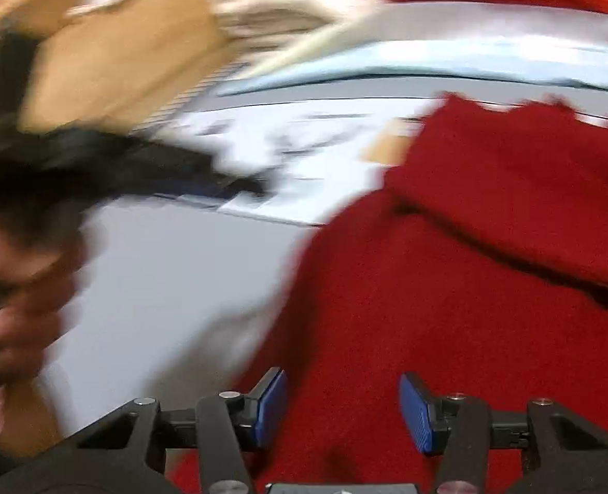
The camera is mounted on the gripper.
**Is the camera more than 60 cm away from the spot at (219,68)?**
Yes.

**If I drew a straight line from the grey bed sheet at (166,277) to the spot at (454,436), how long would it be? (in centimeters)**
Roughly 45.5 cm.

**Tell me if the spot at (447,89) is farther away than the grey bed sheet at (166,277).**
Yes.

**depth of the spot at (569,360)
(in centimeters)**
Roughly 20.9 cm.

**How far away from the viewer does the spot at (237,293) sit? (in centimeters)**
Roughly 40.1 cm.

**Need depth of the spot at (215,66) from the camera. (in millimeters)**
Roughly 1216 mm.

